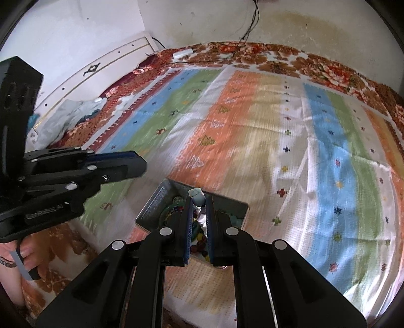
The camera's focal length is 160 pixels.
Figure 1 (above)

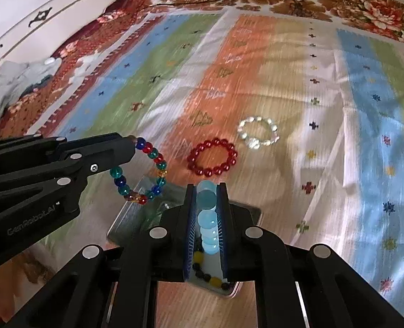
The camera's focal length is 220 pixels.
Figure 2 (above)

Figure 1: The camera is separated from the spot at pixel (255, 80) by 537 mm.
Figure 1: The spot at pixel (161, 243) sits 70 mm from the camera.
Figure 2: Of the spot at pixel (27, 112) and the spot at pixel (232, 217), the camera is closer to the spot at pixel (232, 217).
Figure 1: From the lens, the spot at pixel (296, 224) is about 208 mm away.
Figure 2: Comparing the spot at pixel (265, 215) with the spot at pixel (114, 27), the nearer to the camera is the spot at pixel (265, 215).
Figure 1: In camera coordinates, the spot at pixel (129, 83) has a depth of 739 mm.
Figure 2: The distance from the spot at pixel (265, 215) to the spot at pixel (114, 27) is 885 mm.
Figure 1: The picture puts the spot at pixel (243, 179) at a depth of 293 mm.
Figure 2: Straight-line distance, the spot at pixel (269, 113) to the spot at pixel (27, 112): 660 mm.
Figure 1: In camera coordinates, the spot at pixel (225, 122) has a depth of 404 mm.
